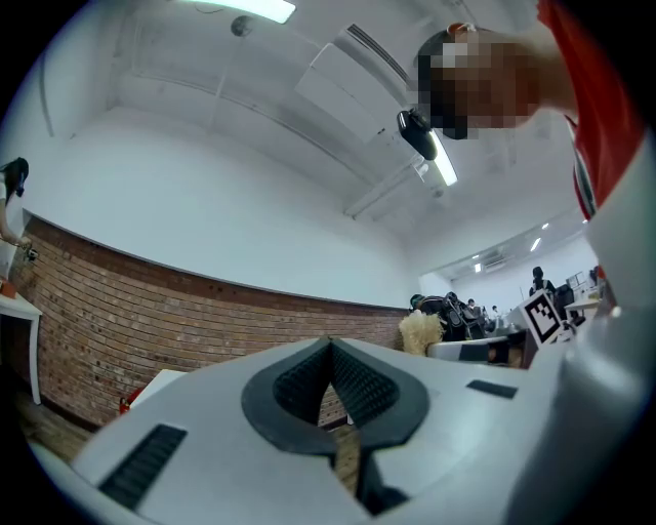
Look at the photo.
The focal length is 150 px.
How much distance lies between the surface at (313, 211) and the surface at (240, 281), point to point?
~1.28 m
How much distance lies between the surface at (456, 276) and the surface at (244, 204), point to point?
~5.61 m
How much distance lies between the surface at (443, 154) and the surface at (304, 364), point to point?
~2.52 m
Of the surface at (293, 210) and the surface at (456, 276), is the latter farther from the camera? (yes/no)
Yes.
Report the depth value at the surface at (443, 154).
It's about 1.48 m away.
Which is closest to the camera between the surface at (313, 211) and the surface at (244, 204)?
The surface at (244, 204), I think.
